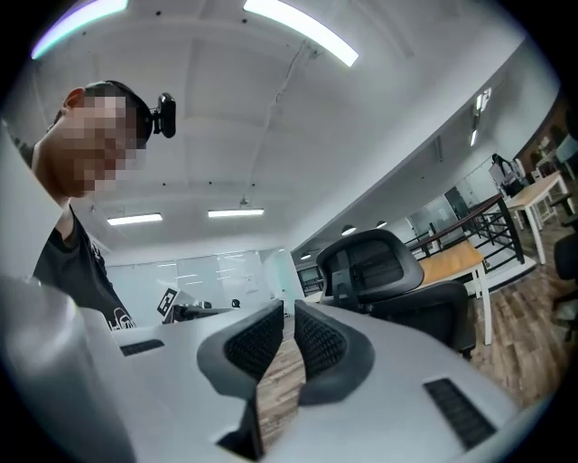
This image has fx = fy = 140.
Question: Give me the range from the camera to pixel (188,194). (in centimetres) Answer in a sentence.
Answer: Along the camera's viewing axis, pixel (188,194) is 278.0 centimetres out.

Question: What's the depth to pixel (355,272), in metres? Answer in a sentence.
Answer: Along the camera's viewing axis, pixel (355,272) is 0.338 metres out.

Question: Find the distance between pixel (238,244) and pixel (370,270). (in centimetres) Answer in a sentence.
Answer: In the real scene, pixel (238,244) and pixel (370,270) are separated by 391.2 centimetres, point to point.

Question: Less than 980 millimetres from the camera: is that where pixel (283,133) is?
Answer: No.

